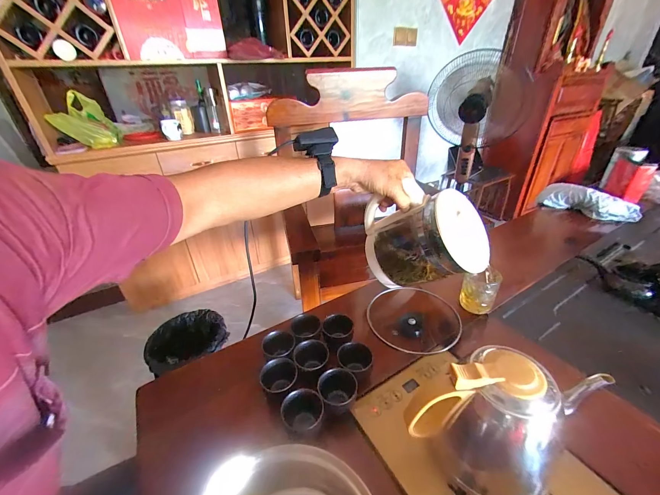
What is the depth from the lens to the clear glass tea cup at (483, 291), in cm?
53.1
